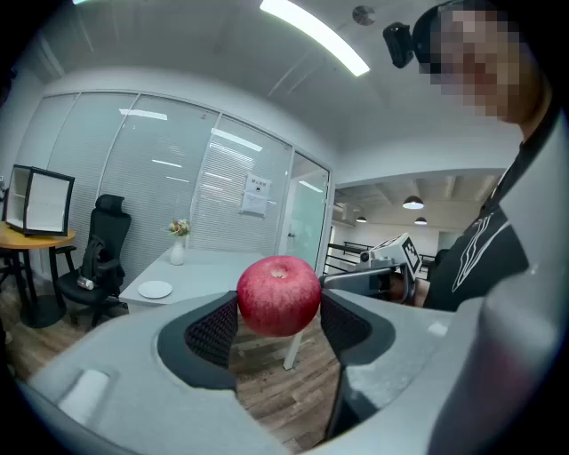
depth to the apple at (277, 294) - 0.08 m
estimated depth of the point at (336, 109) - 2.22 m
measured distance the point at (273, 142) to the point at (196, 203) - 1.32 m
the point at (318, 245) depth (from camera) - 2.37 m
